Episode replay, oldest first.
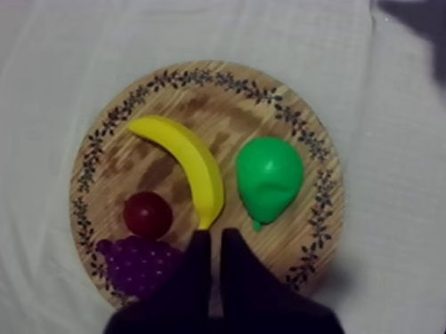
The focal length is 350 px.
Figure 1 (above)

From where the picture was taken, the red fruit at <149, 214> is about 0.36 metres away.
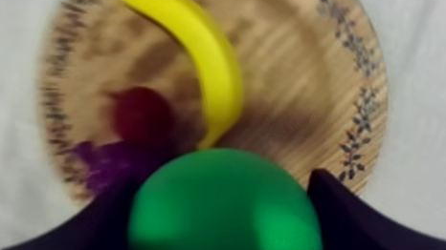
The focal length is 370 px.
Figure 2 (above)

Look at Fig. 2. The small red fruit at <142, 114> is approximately 0.05 metres in width.
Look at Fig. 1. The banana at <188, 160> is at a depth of 0.36 metres.
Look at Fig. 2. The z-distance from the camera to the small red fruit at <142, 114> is 0.30 metres.
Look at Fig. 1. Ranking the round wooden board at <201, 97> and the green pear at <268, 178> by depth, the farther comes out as the round wooden board.
